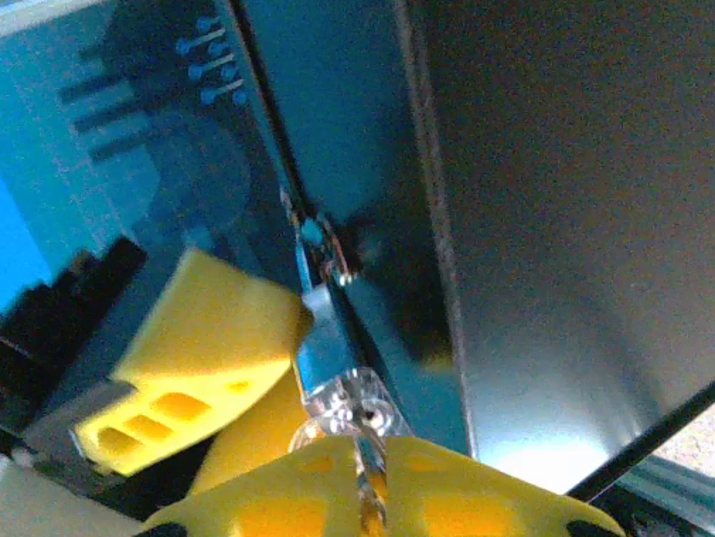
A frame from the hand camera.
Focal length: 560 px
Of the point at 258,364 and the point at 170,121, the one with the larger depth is the point at 170,121.
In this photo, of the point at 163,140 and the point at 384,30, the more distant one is the point at 163,140.
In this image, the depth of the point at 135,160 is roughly 72.9 cm.
